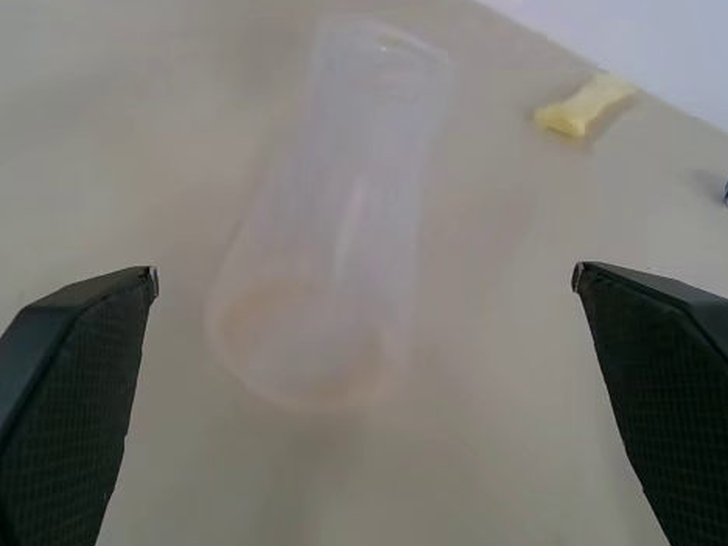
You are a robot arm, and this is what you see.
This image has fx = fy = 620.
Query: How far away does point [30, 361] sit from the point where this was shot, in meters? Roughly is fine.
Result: I'd say 0.06 meters.
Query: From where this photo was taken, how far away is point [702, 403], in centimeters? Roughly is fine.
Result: Depth: 7 centimeters.
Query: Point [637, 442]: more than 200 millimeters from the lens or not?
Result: no
